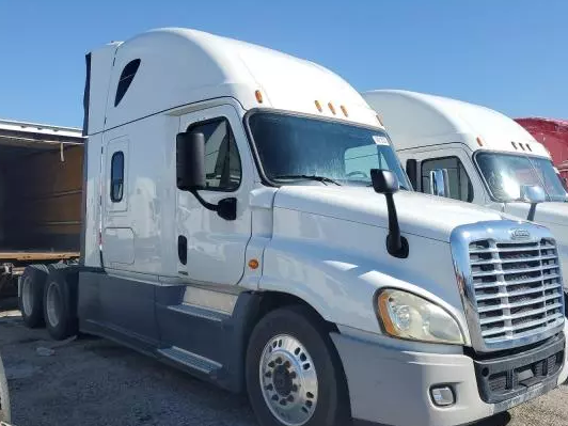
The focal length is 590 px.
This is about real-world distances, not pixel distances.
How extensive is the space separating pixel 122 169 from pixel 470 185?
4.06m

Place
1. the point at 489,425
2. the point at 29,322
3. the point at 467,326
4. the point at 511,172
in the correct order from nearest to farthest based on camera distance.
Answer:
the point at 467,326, the point at 489,425, the point at 511,172, the point at 29,322

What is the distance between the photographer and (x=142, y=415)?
4792 mm

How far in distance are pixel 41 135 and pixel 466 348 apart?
924cm

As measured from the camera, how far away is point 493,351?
3640 mm

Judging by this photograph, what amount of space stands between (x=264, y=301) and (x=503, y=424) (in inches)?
80.8

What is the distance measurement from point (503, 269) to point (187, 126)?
3071 mm

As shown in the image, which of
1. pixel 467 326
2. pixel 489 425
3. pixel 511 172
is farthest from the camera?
pixel 511 172

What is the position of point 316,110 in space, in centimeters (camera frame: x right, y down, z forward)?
(29, -90, 520)

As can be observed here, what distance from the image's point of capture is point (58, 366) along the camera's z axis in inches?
253

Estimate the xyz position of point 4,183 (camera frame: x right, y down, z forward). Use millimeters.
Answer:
(-6559, -699, 14111)

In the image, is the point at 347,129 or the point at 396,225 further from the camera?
the point at 347,129

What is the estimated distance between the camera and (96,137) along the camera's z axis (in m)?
7.07

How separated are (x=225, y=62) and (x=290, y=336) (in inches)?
96.4

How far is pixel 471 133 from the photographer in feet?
24.1

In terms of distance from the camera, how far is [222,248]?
4816 millimetres

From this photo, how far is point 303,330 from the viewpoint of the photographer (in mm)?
3903

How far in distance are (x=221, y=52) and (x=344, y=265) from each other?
243 centimetres

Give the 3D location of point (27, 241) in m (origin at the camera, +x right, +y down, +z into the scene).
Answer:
(-5.67, 0.64, 13.21)

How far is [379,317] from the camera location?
11.5 feet

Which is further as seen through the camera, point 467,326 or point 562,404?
point 562,404

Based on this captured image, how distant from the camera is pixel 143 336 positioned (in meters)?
5.83

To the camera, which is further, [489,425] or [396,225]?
[489,425]
